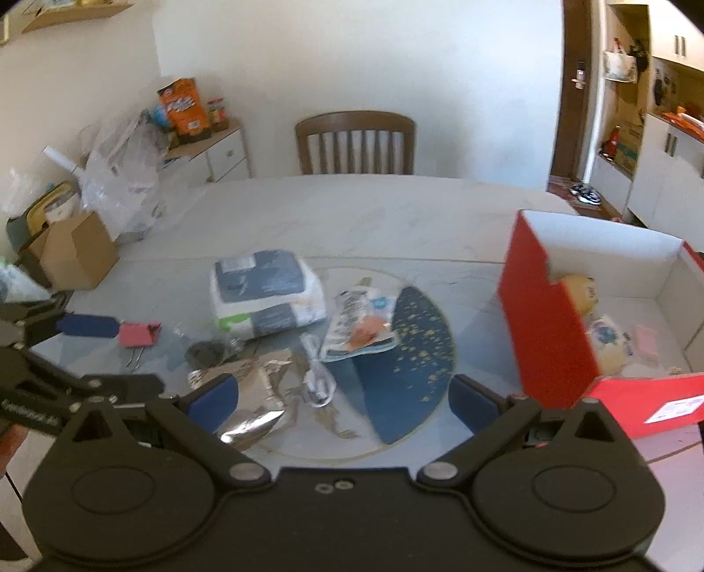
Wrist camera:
**If you measured straight from the blue-and-white tissue pack at (263, 292) to the red box at (556, 334) with a ruler, what would you get (centimetres)? Tell me briefly.**
Around 27.2 centimetres, point to point.

**If you measured straight from the cardboard box at (73, 251) to the snack sachet at (359, 323) with a ruler, what would you get (centimetres)? Tell me briefly.**
Around 46.9 centimetres, point to point.

**If you measured straight from the yellow toy at (583, 292) to the spot at pixel (328, 72) with a ruler, what would you get (centimetres)? Tell me briefly.**
Around 116.1 centimetres, point to point.

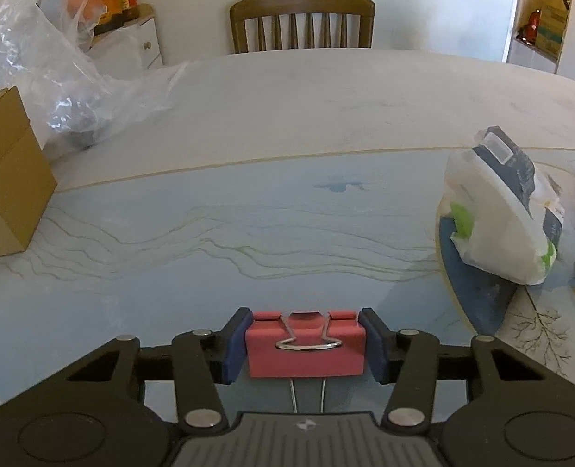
**If you measured straight from the red binder clip at (305, 349) to the counter at (263, 119) with a ruler, what would you get (centimetres)? Tell me briefly.**
Around 25.4 centimetres, point to point.

**If you measured straight from the spot at pixel (321, 304) to the spot at pixel (380, 388) with a ruler, what would you get (centimetres)? Tell me briefly.**
Around 5.5 centimetres, point to point.

**If you measured straight from the spot at pixel (443, 275) to the spot at pixel (189, 42) with a ruler, what would you get (centimetres)? Tell me briefly.**
Around 113.8 centimetres, point to point.

